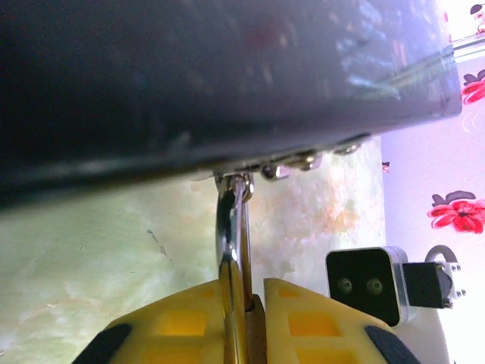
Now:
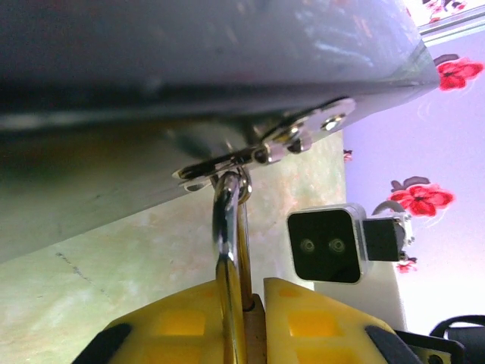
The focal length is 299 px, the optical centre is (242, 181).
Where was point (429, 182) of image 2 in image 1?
[474, 197]
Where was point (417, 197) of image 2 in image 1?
[461, 213]
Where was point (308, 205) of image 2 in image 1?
[353, 212]
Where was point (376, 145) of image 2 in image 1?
[416, 158]
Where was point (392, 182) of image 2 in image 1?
[434, 196]
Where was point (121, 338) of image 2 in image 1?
on the gripper
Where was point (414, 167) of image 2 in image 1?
[457, 182]
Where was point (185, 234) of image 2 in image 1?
[252, 227]
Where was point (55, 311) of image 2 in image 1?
[146, 289]
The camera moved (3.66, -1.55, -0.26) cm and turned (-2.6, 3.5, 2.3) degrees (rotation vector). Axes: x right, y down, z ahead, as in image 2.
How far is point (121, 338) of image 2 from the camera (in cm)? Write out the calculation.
Same point in image 1: it moves with the camera, so can't triangulate
Depth ≈ 5.8 cm
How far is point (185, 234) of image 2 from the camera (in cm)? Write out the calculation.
Same point in image 1: (252, 227)
Lens distortion: small
Corrected for the turn = (252, 227) rotated by (2.6, -3.5, -2.3) degrees = (235, 213)
Disparity in x = 235 - 185 = 50 px
Pixels from centre = 235 - 242 = -7 px
Depth = (focal length * move right - pixels from centre * move ahead) / disparity = (299 * 3.66 - (-7) * (-0.26)) / 50 = (1094.34 - 1.82) / 50 = 1092.52 / 50 = 21.9 cm
